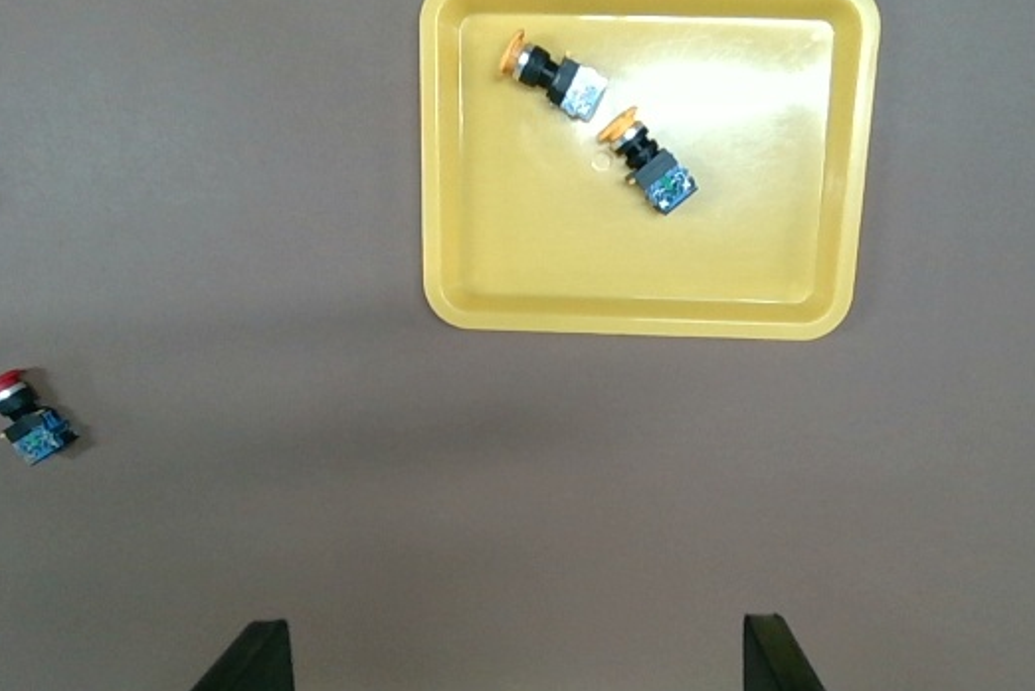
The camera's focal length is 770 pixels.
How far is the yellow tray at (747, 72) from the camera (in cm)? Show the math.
Real span ≈ 33.5 cm
Opposite edges: (422, 151), (865, 158)
Span in pixels = √((865 - 422)² + (158 - 151)²) = 443 px
Distance = focal length × real span / span in pixels = 770 × 33.5 / 443 = 58.2 cm
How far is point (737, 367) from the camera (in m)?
0.630
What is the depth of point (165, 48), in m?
0.600
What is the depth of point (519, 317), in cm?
60.7
